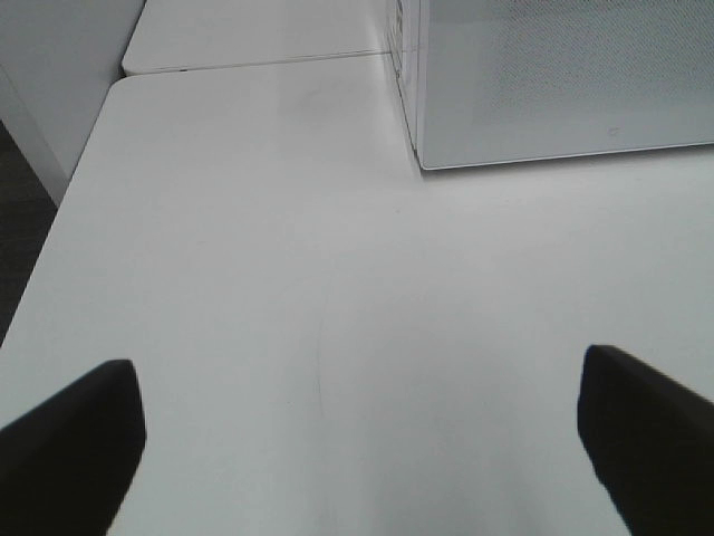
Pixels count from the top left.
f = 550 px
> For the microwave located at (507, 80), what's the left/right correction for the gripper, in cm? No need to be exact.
13 cm right
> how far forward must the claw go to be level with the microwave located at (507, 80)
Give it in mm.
378 mm
